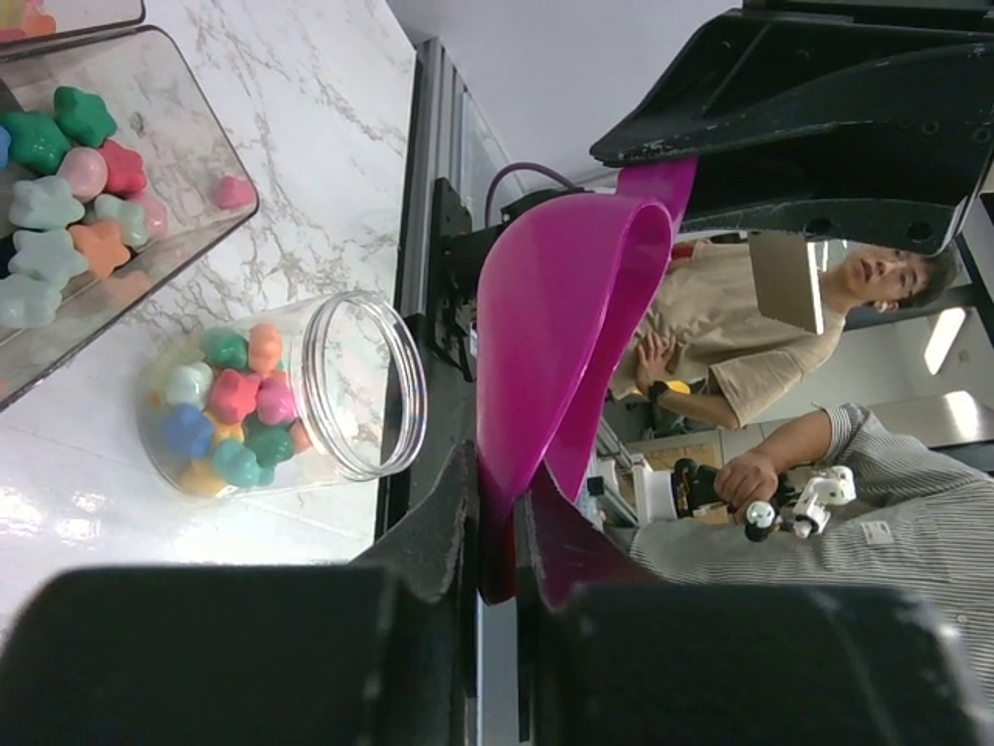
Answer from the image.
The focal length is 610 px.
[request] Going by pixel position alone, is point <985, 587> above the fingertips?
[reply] No.
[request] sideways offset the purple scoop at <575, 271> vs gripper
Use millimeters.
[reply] Maybe 17 millimeters to the right.
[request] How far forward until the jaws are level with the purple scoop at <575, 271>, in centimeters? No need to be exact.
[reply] I'd say 2 centimeters.
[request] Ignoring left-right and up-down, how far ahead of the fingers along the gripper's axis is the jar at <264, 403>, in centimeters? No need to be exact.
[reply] Roughly 8 centimeters.
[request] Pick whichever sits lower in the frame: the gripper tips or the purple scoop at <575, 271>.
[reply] In the frame, the gripper tips appear lower than the purple scoop at <575, 271>.
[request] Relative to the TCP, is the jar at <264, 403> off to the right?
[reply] No.
